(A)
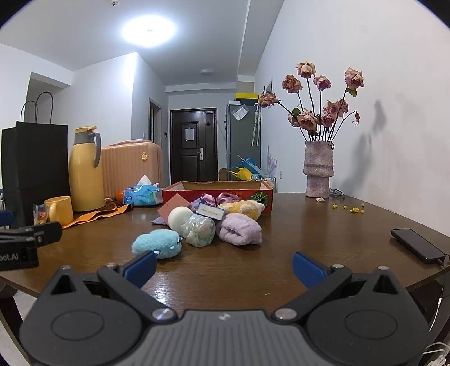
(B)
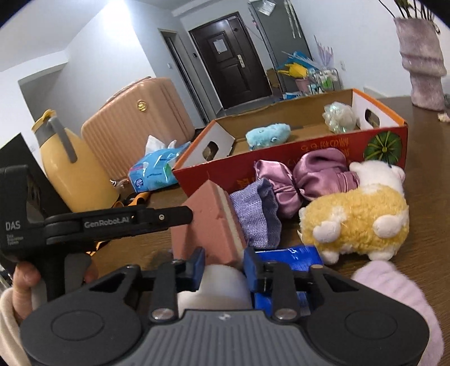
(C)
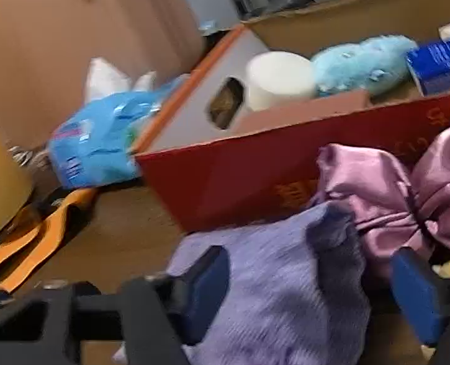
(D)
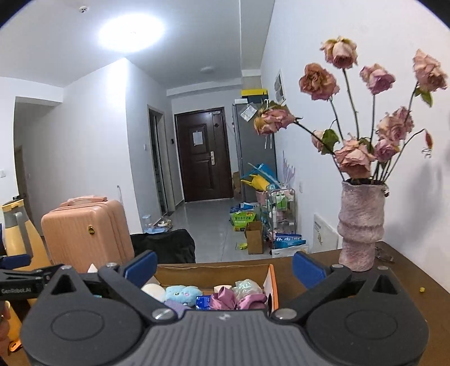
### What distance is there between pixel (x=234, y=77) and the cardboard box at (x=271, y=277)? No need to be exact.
4383 mm

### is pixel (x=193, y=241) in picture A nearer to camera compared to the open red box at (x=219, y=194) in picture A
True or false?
true

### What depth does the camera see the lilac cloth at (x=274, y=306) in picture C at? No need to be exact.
183 mm

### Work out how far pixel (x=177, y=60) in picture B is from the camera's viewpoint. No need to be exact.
2967 mm

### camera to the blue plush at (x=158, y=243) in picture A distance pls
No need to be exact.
325 mm

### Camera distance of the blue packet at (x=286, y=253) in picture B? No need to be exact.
162 mm

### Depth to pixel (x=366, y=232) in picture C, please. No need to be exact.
192 mm

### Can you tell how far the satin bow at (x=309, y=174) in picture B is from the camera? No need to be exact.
196 mm

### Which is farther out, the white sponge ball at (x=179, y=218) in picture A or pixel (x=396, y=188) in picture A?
pixel (x=396, y=188) in picture A

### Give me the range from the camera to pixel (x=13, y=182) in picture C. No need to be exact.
510 mm

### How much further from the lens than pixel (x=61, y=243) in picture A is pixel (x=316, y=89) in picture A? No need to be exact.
787 mm

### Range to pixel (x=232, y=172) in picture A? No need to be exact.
3201 mm

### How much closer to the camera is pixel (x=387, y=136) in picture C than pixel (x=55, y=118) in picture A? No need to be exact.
2384 mm

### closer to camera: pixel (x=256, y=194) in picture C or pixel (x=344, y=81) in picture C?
pixel (x=256, y=194) in picture C

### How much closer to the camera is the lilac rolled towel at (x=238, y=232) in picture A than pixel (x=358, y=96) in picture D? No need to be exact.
266 mm

